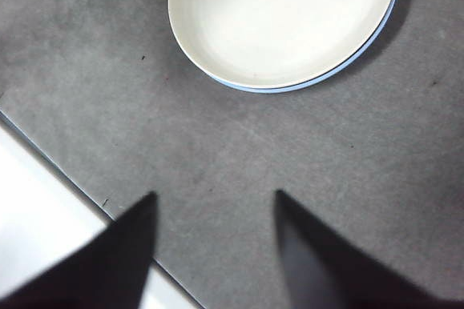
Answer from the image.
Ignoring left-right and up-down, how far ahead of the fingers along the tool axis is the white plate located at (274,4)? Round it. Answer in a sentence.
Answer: Counting only the direction the gripper points, the white plate located at (274,4) is ahead of the jaw tips by 26 centimetres.
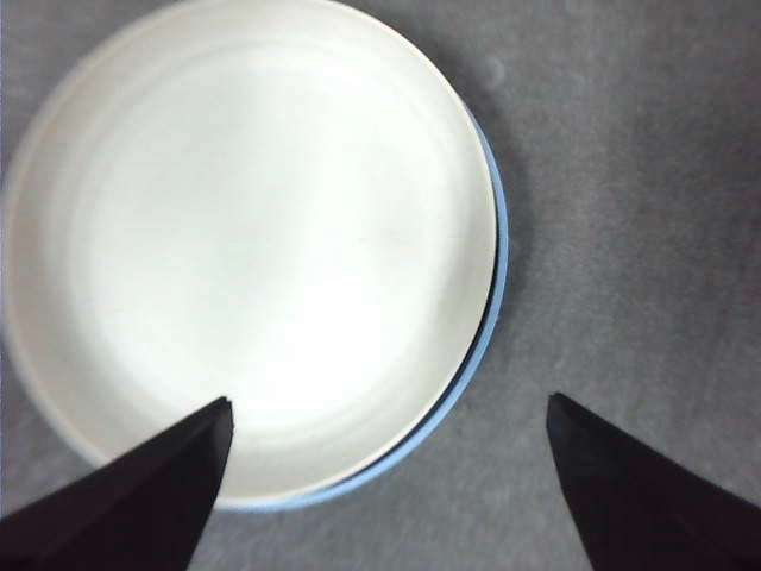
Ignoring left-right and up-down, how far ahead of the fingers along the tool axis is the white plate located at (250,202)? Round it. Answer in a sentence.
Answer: Counting only the direction the gripper points, the white plate located at (250,202) is ahead of the jaw tips by 14 centimetres.
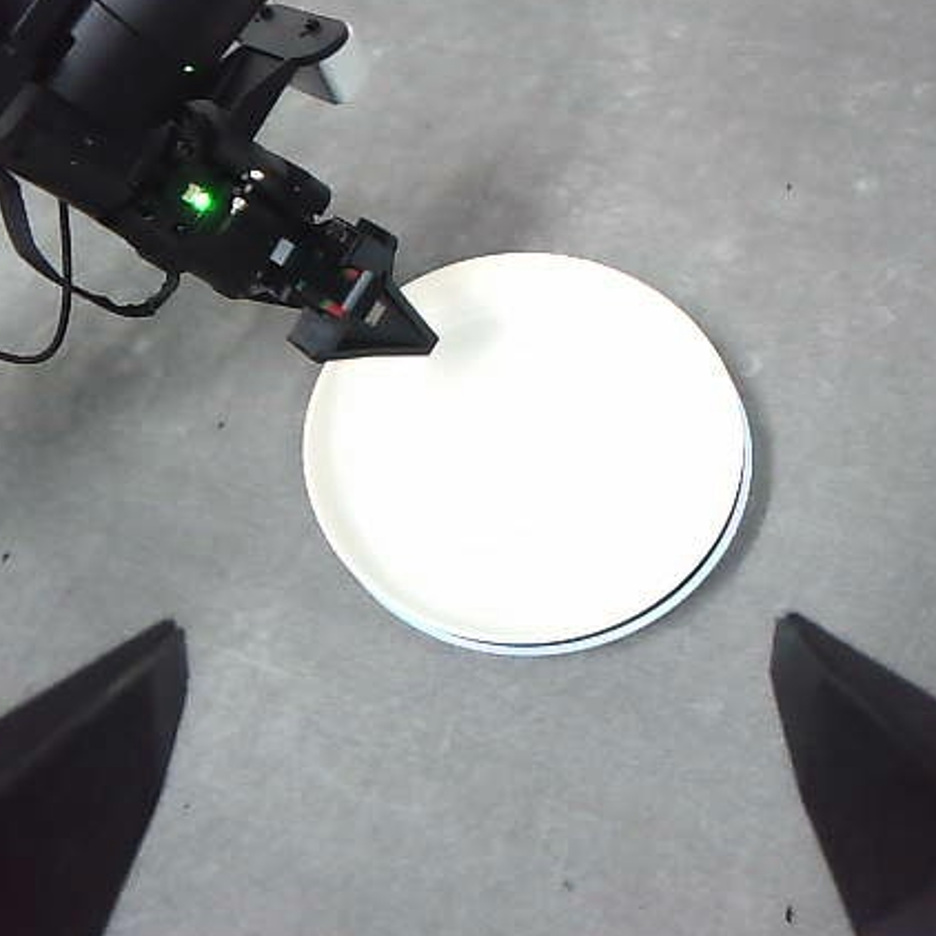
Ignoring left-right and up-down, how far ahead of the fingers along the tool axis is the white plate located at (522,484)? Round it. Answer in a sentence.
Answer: Counting only the direction the gripper points, the white plate located at (522,484) is ahead of the jaw tips by 33 centimetres.
